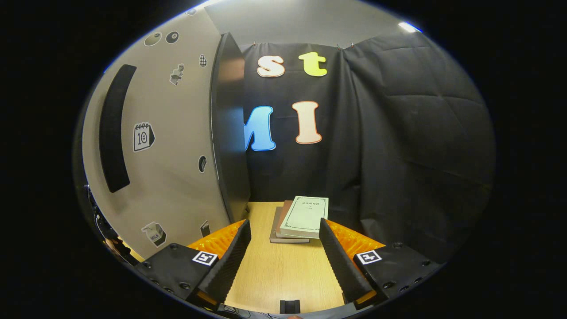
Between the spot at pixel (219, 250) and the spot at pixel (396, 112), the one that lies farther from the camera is the spot at pixel (396, 112).
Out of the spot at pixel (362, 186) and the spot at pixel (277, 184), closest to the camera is the spot at pixel (362, 186).
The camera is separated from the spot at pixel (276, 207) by 74.0 centimeters.
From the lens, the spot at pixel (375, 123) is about 61.3 centimeters away.
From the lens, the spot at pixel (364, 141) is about 66.6 centimeters away.
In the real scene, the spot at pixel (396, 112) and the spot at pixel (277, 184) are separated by 82.9 centimeters, point to point.
